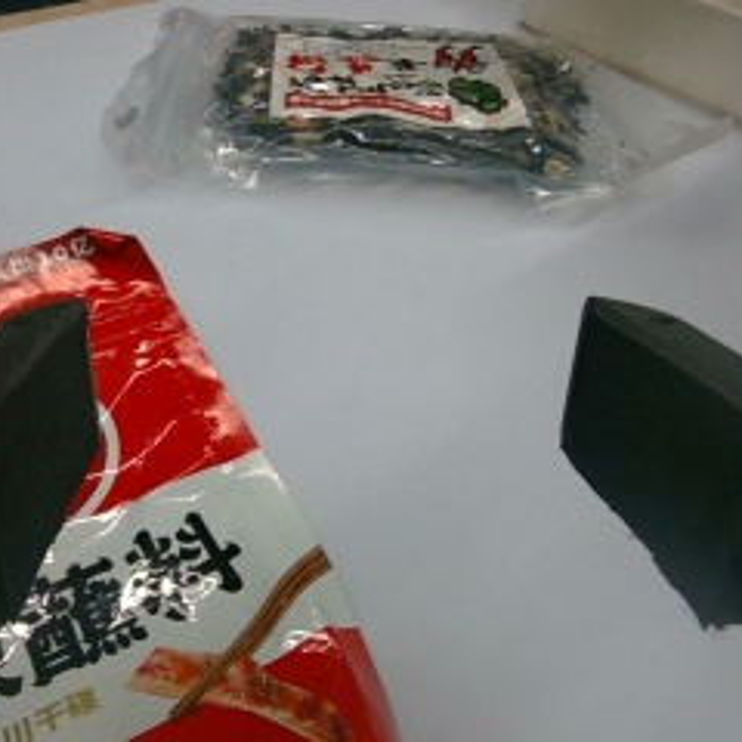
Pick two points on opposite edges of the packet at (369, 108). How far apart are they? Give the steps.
Real size ≈ 31.0 cm
Opposite edges: (121, 91), (722, 134)
Apparent size = √((722 - 121)² + (134 - 91)²) = 603 px
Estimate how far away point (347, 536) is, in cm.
18.4
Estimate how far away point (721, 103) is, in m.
0.374
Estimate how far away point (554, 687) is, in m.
0.160
